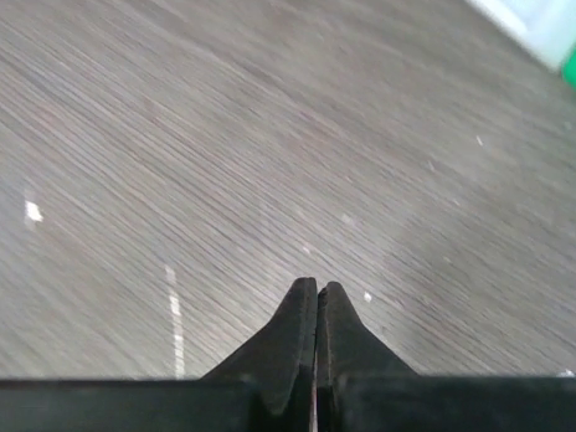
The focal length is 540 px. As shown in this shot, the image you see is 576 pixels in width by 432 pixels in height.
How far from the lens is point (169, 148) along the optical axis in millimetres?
273

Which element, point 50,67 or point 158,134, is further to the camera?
point 50,67

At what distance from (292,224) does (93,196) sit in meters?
0.12

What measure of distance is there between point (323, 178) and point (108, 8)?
0.16m

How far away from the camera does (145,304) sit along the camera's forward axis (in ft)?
0.90

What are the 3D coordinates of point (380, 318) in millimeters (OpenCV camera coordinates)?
(39, 43, 223)

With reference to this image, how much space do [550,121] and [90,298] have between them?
238mm

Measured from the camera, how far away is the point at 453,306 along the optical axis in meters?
0.21

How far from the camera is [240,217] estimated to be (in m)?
0.25

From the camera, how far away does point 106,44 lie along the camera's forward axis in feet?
0.96

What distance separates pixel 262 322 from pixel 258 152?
3.08 inches

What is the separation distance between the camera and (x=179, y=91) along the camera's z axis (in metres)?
0.27

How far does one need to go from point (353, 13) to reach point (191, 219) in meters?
0.12

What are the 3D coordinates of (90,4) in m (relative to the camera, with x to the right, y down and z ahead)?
(-0.106, -0.114, 0.299)

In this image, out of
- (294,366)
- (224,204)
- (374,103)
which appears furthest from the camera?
(224,204)

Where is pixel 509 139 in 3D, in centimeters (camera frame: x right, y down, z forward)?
(8.7, -3.0, 20.5)

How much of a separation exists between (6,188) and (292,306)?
0.26m

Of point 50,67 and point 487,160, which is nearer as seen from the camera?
point 487,160

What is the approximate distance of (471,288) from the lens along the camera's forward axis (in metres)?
0.21

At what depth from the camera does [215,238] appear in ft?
0.85

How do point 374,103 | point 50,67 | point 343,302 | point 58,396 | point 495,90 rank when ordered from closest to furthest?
point 58,396 → point 343,302 → point 495,90 → point 374,103 → point 50,67

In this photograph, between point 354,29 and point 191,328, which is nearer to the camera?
point 354,29

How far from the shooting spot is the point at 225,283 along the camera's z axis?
0.26 metres
